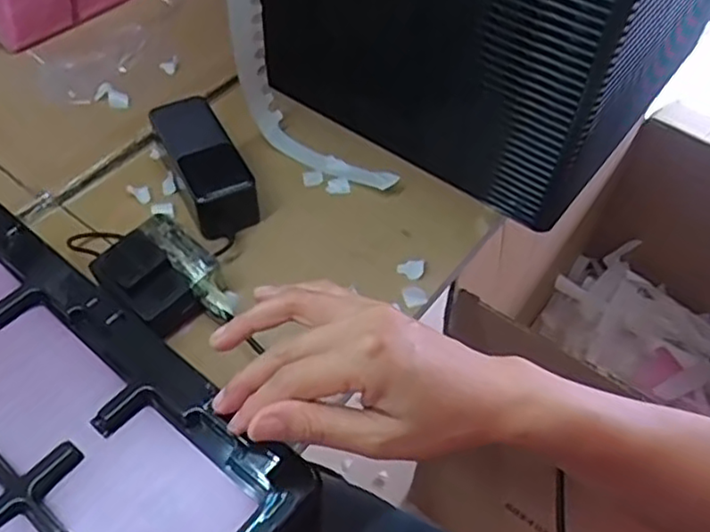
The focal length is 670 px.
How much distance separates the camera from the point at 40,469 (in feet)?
1.15

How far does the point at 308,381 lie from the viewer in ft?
1.07

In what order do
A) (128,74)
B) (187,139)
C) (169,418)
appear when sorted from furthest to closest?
(128,74) > (187,139) > (169,418)

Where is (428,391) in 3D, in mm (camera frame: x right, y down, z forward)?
(35, 60, 321)

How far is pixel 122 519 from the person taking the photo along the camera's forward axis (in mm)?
344

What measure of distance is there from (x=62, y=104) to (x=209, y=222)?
0.715ft

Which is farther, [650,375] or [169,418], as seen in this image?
[650,375]

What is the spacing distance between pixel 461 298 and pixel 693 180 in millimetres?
662

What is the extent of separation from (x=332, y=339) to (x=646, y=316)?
1.00 meters

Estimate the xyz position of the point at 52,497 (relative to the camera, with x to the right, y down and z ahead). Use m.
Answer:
(-0.158, 0.121, 0.348)

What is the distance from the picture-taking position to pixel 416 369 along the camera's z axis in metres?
0.32

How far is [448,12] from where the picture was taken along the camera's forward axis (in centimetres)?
52.1

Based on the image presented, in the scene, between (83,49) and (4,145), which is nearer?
(4,145)

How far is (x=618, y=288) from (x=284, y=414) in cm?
101.5

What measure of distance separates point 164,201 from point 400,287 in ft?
0.74

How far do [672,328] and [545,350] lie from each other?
0.70 meters

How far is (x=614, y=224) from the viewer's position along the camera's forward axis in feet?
3.98

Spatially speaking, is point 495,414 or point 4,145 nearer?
point 495,414

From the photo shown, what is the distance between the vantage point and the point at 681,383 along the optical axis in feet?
3.39

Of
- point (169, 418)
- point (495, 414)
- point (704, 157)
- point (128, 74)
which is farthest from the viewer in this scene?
point (704, 157)

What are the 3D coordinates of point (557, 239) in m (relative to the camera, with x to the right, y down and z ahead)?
(0.387, -0.051, 1.277)

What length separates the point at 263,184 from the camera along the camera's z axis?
0.60 meters

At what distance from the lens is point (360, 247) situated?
1.894ft
